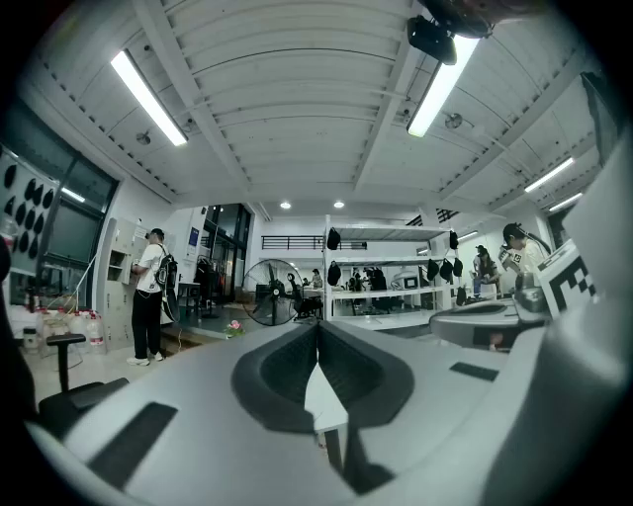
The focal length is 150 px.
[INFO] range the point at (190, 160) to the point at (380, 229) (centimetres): 304
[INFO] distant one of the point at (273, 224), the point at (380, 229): point at (273, 224)
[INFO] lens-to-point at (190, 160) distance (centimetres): 172
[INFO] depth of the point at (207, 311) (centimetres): 312
